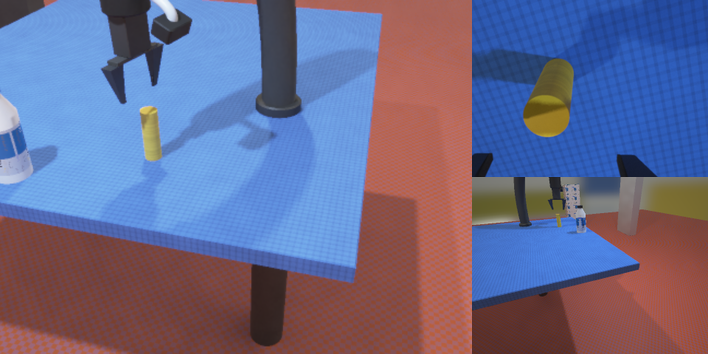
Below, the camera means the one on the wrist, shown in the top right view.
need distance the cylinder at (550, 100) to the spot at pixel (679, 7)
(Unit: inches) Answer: Straight line: 5.5 inches.
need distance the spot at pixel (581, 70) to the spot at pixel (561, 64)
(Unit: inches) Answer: Straight line: 1.0 inches.
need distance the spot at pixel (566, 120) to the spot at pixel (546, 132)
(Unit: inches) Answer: Straight line: 0.6 inches.
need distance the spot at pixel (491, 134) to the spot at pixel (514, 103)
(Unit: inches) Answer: Straight line: 1.8 inches.
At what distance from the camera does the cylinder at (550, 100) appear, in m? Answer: I'd estimate 0.151 metres.
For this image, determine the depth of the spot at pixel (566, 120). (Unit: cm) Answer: Close to 15.6 centimetres.
